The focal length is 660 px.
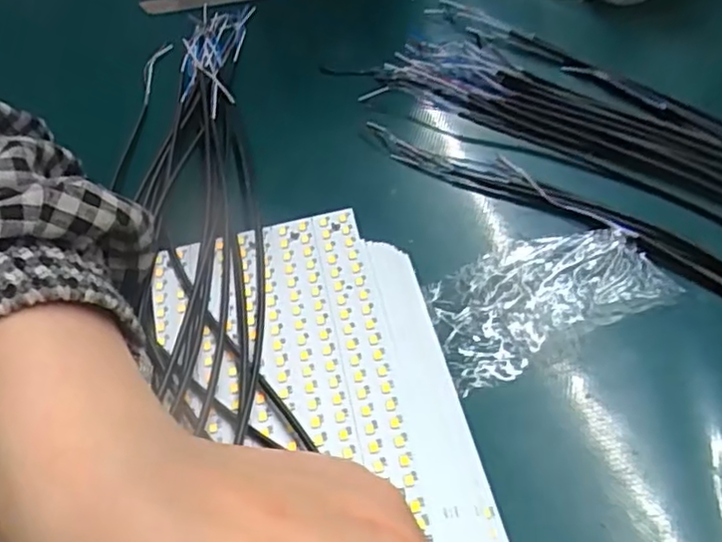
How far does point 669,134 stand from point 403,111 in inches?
5.09

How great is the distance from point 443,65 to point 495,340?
16.8 cm

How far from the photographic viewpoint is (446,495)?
219 millimetres

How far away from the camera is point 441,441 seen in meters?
0.231

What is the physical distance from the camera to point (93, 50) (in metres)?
0.481

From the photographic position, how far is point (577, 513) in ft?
0.736

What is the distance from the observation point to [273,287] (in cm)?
26.6

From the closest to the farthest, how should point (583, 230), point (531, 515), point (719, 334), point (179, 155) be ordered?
1. point (531, 515)
2. point (719, 334)
3. point (583, 230)
4. point (179, 155)

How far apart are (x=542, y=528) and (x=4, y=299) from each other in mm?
186

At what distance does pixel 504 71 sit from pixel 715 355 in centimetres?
17.8

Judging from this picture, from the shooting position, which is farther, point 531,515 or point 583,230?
point 583,230

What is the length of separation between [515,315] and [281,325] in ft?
0.313

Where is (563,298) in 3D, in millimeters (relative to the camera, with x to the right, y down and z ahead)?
(83, 11, 272)

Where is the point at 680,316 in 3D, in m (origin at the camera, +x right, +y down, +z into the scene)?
(0.125, 0.018, 0.259)

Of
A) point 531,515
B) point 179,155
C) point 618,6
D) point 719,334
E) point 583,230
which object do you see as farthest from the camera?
point 618,6

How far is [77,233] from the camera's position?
21.7 centimetres

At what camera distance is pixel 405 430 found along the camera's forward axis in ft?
0.741

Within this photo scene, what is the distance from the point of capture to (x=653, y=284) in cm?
26.9

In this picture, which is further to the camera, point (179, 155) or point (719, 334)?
point (179, 155)

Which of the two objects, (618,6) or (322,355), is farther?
(618,6)

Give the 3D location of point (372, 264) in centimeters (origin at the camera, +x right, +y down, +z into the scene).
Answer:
(0.5, -0.3, 27.2)

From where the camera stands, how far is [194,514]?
0.145 m

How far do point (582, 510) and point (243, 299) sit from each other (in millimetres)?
146
